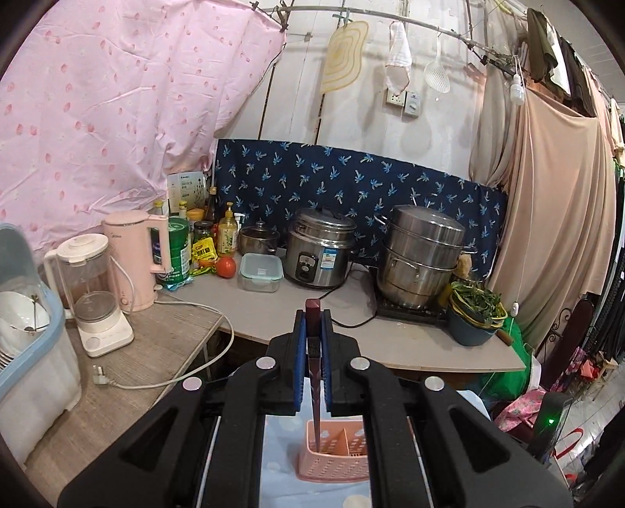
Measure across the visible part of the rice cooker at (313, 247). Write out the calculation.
Actual span ≈ 23.1 cm
Endpoints: (287, 241), (349, 256)
Apparent span = √((349 − 287)² + (256 − 241)²) = 64 px
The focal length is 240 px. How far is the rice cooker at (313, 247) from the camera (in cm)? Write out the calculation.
Depth = focal length × actual span ÷ apparent span = 240 × 23.1 ÷ 64 = 86.6 cm
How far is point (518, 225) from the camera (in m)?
0.803
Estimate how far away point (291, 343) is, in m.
0.090
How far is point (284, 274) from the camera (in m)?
0.955
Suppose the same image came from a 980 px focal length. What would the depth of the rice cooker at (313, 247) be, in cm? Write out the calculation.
Depth = focal length × actual span ÷ apparent span = 980 × 23.1 ÷ 64 = 353.7 cm
